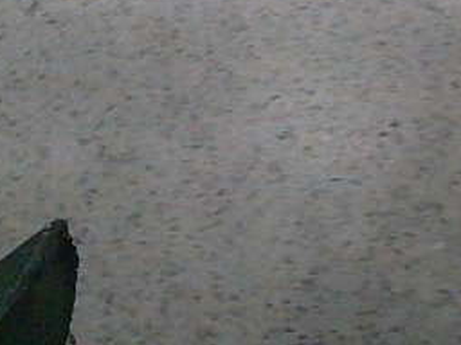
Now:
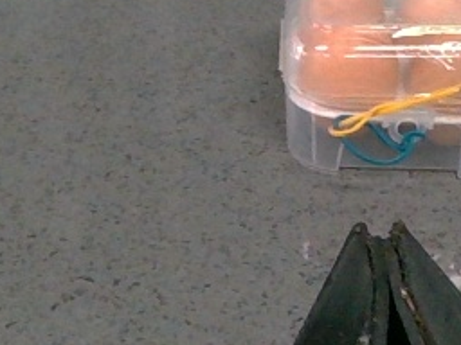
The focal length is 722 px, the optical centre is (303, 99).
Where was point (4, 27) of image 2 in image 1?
[29, 123]
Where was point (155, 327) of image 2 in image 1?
out of view
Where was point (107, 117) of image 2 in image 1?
out of view
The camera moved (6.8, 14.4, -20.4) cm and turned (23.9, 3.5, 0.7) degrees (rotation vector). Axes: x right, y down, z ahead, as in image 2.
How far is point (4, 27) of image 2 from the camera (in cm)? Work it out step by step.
Same point in image 1: (29, 123)
Lens distortion: small
Without the rotation = (29, 123) rotated by (-23.9, -3.5, -0.7) degrees = (-56, 458)
Parallax in y = 458 - 27 = 431 px
Pixels from centre = 458 - 99 = 359 px
Depth = (focal length * move down - pixels from centre * move ahead) / parallax = (722 * 14.4 - 359 * (-20.4)) / 431 = (10396.8 - (-7323.6)) / 431 = 17720.4 / 431 = 41.1 cm
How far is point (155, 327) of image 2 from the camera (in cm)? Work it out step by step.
Same point in image 1: out of view, so can't triangulate
Depth by eye ~ 23.7 cm
